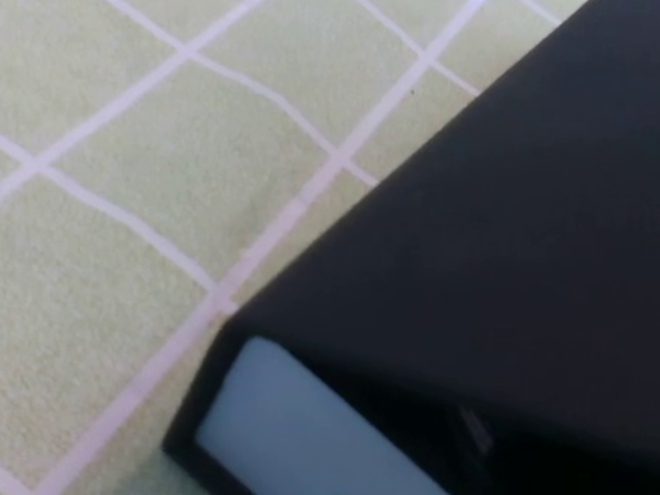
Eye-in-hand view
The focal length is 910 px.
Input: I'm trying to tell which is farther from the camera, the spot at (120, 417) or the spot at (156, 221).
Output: the spot at (156, 221)
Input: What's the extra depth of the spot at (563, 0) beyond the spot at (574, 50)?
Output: roughly 10.0 centimetres
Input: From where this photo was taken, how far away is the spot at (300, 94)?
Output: roughly 19.6 centimetres
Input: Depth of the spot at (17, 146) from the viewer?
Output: roughly 16.1 centimetres
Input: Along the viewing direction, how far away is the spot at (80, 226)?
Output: roughly 15.4 centimetres
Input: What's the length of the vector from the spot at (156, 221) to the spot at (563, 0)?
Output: roughly 15.3 centimetres
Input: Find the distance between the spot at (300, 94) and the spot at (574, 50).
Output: roughly 6.0 centimetres
